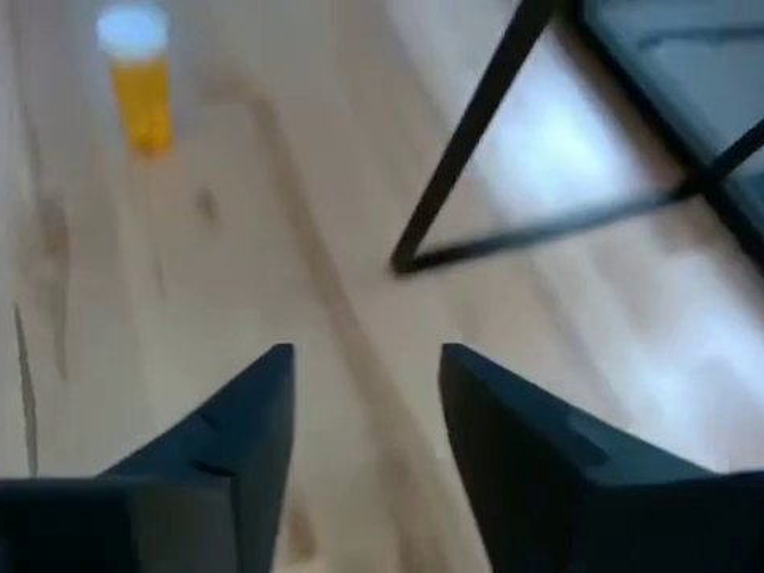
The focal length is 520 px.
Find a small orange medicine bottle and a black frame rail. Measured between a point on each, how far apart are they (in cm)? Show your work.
Small orange medicine bottle: at (131, 23), depth ~ 20.3 cm
Black frame rail: at (441, 180), depth ~ 18.3 cm
Offset across the image ~ 13.4 cm
Depth offset = 20.3 - 18.3 = 2.0 cm
Straight-line distance = sqrt(offset across the image**2 + depth offset**2) = sqrt(13.4**2 + 2.0**2) = 13.5 cm
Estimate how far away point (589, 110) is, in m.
0.321
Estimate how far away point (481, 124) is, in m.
0.157
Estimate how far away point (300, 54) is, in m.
0.297
